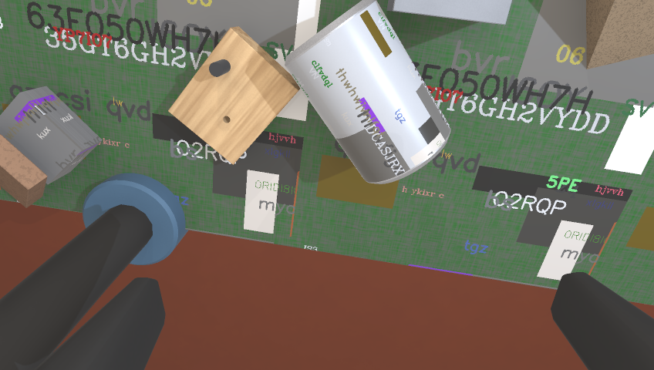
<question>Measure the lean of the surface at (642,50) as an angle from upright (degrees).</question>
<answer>55</answer>
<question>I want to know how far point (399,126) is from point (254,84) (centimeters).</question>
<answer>11.8</answer>
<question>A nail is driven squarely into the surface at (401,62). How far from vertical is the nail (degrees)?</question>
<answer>56</answer>
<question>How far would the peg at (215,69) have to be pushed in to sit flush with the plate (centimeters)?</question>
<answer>1.9</answer>
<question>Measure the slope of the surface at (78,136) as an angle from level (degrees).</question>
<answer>90</answer>
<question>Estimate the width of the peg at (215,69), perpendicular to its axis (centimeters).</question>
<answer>1.0</answer>
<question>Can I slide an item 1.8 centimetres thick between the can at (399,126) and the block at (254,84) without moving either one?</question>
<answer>No</answer>
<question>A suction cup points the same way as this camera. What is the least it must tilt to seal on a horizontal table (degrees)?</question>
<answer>24</answer>
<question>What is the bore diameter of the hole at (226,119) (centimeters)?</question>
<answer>0.6</answer>
